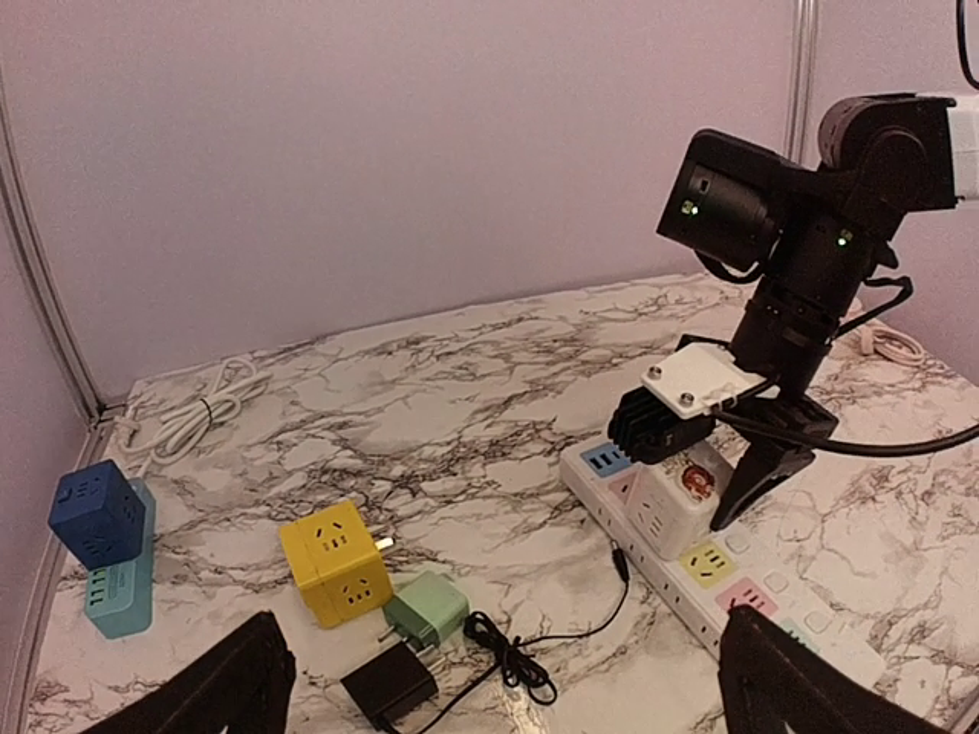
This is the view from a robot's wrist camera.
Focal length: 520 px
Q: Give the lateral move that would center the gripper on the plug at (430, 607). Use centimeters. Return JSON. Use signs: + is right.
A: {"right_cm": -4.6}
Q: Which is closer to the hand's fingertips, the white power strip or the black adapter? Return JSON.
A: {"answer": "black adapter"}
Q: What direction, left or right, puts the gripper in line with the yellow cube socket at (334, 558)? Return JSON.
A: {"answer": "left"}
Q: How far are the tips of the gripper jaws from the blue cube at (97, 516)? Use centimeters. Return JSON.
A: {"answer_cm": 36.2}
